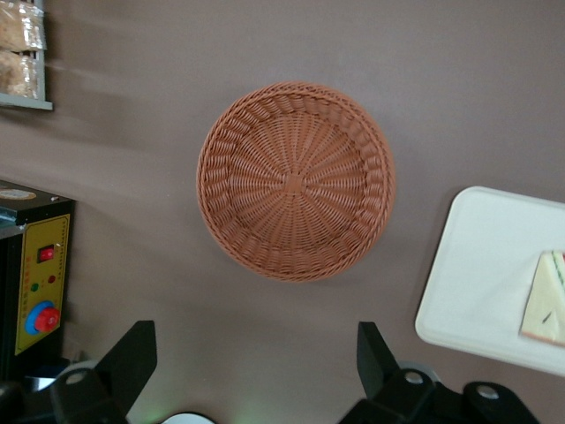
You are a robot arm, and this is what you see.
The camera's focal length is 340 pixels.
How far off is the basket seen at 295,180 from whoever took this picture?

approx. 538 millimetres

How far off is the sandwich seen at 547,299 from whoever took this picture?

approx. 534 millimetres

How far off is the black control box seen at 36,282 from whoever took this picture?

approx. 561 millimetres

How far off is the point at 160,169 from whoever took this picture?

approx. 582 millimetres

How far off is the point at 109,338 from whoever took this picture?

approx. 662 millimetres

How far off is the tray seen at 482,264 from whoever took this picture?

approx. 537 millimetres

